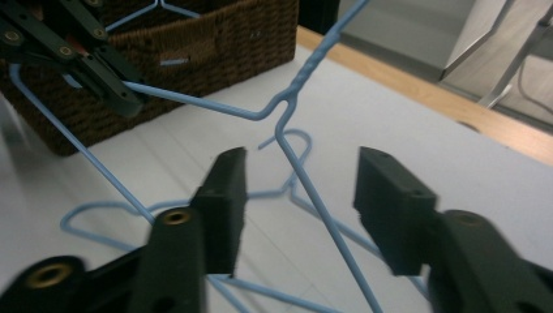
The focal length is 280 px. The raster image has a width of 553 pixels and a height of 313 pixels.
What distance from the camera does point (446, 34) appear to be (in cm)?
146.2

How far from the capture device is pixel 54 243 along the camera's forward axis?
0.838 ft

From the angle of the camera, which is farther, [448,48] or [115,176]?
[448,48]

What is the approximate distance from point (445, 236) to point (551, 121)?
6.086ft

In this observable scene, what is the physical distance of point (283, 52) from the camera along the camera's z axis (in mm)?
457

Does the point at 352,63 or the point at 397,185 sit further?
the point at 352,63

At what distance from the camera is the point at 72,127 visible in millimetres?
314

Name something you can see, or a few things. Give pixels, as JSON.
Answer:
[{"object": "blue wire hanger", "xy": [292, 90]}]

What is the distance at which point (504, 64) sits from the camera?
5.644 ft

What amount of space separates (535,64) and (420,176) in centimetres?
209.7

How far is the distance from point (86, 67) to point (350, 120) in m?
0.297

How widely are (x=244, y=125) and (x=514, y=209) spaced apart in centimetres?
30.7

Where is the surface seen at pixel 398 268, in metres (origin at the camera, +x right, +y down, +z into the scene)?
(0.034, 0.031, 0.078)

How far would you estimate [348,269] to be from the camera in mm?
240

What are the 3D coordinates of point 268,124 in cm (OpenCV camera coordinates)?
(-0.9, -4.2, 36.9)

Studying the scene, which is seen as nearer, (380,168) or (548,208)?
(380,168)

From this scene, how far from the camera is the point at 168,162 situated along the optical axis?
12.75 inches

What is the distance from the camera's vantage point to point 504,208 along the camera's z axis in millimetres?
282
